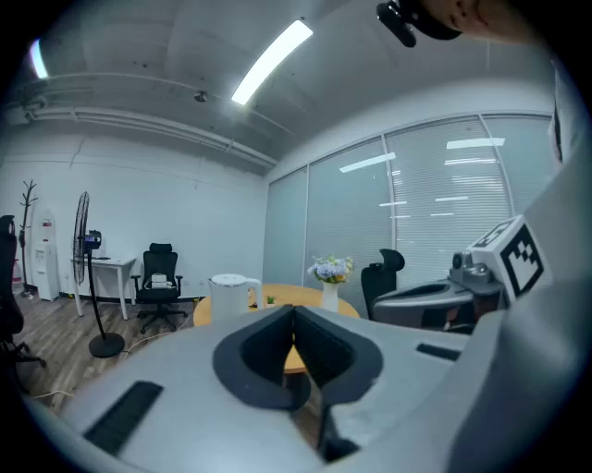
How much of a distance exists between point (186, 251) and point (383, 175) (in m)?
2.935

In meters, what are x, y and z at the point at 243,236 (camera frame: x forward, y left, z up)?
(2.605, 0.997, -0.002)

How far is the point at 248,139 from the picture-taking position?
2474 mm

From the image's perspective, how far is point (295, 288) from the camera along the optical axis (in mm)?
1218

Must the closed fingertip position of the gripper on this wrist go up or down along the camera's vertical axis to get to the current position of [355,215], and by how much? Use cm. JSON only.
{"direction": "up", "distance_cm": 27.3}

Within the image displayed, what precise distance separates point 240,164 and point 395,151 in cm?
273.9

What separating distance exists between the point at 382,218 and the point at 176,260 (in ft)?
9.034

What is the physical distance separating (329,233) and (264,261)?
1.555 metres

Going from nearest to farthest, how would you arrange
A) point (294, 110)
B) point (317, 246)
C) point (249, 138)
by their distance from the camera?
point (317, 246)
point (294, 110)
point (249, 138)

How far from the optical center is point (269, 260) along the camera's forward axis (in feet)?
8.388

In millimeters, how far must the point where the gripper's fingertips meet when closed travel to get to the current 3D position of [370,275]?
925

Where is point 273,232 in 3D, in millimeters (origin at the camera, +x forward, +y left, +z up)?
(2549, 406, 66)

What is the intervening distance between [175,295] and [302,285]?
1.667 meters

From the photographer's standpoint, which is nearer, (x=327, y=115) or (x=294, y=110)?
(x=327, y=115)

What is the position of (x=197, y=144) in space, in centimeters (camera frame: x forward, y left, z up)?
(204.5, 185.3, 173.8)

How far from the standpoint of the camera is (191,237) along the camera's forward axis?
6.670ft

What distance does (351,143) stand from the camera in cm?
147.2

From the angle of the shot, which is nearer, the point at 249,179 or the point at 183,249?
the point at 183,249

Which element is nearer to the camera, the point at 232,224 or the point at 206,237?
the point at 206,237

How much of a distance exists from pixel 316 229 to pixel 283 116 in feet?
7.742

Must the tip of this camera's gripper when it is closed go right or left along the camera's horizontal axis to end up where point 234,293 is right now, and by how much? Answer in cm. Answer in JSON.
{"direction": "left", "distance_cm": 22.3}

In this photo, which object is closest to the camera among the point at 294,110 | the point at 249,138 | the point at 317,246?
the point at 317,246

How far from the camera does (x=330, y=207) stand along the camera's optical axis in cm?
167.7

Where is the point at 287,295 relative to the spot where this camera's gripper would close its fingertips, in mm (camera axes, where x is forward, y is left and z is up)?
(927, 71, -409)

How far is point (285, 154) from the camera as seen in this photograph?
2.517 meters

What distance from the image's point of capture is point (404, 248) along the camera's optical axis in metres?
1.053

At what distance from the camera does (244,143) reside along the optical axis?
2.448 meters
